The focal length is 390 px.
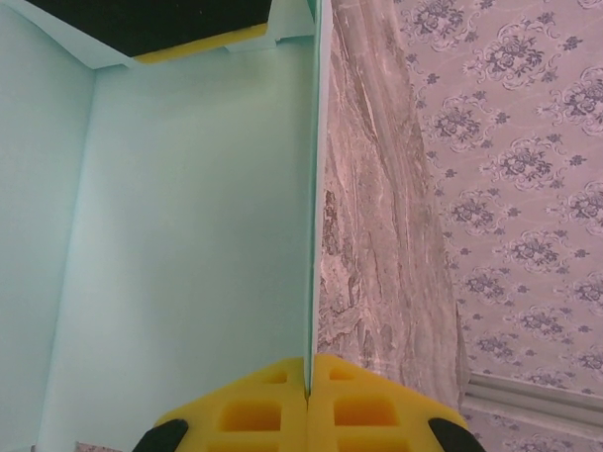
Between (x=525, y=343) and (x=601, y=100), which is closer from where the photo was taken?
(x=601, y=100)

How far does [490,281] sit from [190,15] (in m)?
0.539

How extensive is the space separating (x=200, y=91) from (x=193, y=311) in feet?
0.268

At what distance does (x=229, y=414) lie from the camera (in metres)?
0.070

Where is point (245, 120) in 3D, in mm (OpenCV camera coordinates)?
(-20, -38, 141)

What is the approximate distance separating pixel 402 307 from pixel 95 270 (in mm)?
316

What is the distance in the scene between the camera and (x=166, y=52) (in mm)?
101

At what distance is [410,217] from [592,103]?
0.202 metres

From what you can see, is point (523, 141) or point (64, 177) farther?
point (523, 141)

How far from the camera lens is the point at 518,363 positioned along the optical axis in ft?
1.877

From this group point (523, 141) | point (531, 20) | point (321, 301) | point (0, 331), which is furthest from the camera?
point (523, 141)

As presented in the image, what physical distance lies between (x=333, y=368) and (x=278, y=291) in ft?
0.165

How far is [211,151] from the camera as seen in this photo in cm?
14.2

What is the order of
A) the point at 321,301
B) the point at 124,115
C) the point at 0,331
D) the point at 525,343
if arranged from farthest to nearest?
1. the point at 525,343
2. the point at 321,301
3. the point at 124,115
4. the point at 0,331

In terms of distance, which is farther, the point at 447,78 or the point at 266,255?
the point at 447,78

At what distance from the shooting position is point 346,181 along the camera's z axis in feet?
1.035

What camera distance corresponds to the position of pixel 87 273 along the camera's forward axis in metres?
0.149

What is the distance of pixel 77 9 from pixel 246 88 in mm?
66

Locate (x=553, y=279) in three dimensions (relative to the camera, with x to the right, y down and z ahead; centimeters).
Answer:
(31.6, 6.7, 47.8)

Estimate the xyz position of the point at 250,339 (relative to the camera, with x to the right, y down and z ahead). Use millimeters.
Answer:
(-17, 39, 131)

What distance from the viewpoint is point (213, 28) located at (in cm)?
9.3

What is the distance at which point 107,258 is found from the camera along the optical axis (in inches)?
5.83

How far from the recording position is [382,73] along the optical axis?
37.1 cm
